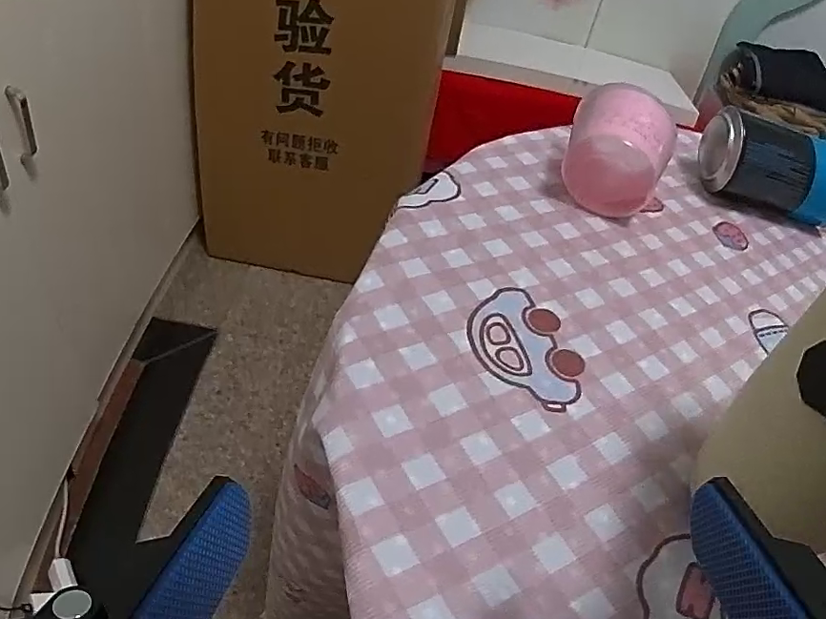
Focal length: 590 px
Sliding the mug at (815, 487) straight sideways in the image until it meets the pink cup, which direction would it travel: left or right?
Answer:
left
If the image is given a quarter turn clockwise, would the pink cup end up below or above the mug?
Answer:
above
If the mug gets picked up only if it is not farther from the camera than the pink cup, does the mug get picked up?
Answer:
yes
